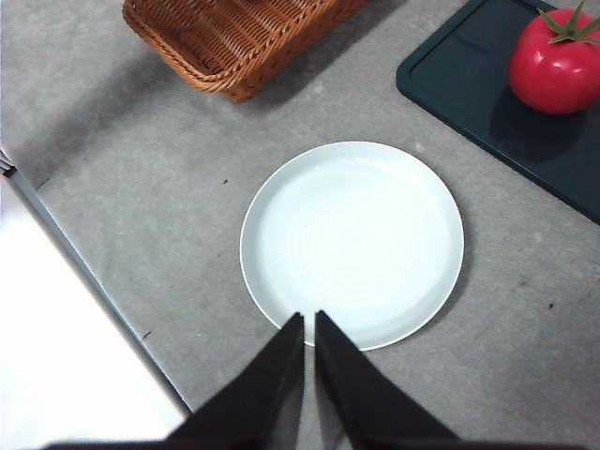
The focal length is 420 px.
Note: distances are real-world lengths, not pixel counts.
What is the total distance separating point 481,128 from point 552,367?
8.02 inches

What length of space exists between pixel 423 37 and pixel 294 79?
138 millimetres

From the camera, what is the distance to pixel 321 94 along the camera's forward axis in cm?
43.6

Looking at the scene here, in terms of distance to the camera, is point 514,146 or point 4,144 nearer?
point 514,146

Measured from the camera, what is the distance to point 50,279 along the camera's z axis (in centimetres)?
41.7

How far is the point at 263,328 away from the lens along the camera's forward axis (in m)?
0.354

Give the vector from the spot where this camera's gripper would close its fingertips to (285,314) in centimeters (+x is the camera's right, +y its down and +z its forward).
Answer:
(-1.9, 4.5, 22.4)

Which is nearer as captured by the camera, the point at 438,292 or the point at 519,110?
the point at 438,292

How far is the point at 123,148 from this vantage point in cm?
46.1

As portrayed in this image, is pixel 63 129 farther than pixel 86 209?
Yes

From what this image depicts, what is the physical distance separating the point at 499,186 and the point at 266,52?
238 mm

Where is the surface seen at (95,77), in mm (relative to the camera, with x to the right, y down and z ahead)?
(-257, -177, 514)

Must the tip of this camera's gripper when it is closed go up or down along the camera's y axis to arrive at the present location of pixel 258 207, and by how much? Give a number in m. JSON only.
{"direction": "up", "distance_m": 0.044}

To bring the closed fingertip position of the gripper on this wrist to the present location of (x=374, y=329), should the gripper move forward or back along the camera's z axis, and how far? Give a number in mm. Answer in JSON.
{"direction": "forward", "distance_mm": 207}

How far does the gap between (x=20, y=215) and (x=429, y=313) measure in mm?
431

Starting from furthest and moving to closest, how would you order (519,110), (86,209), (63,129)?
(63,129)
(86,209)
(519,110)

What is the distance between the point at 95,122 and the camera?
48.5 centimetres

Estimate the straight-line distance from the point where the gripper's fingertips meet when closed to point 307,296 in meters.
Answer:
0.233

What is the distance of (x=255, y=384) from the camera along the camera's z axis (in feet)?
0.268

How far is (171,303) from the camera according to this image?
0.380m

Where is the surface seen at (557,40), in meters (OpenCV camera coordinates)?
(0.190, -0.140, 0.323)

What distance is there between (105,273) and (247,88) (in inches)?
9.03

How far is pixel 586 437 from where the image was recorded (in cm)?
28.2

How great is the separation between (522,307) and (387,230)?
0.117m

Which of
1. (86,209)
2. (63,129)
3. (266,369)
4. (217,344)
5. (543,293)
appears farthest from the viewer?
(63,129)

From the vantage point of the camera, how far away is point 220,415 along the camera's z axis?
72 mm

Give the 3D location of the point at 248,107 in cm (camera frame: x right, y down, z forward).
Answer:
(-6.2, -12.4, 44.9)
